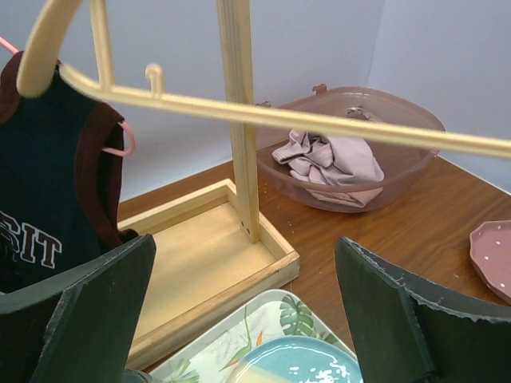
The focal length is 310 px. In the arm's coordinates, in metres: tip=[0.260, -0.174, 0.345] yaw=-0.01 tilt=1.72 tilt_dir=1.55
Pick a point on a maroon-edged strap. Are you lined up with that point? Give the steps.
Maroon-edged strap: at (98, 169)
Going straight down, the gripper lands: below the image
Offset right in the image ~ -0.122 m
Offset up in the image ~ 0.109 m
Image right, in the arm's axes = (cos(yaw), sin(yaw)) = (cos(-0.01), sin(-0.01)) = (1.000, -0.010)
Image up, in the arm's axes = (-sin(yaw), cos(yaw)) = (0.010, 1.000)
Move = offset right * image right + offset up * image up = -0.122 * (1.000, -0.010) + 0.109 * (0.010, 1.000) = (-0.121, 0.110) m
New position = tip + move = (0.260, -0.174) + (-0.121, 0.110) = (0.139, -0.064) m
Length of the move = sqrt((-0.121)**2 + 0.110**2) = 0.164 m
Lined up (within 0.02 m)? 0.164 >= 0.02, so no
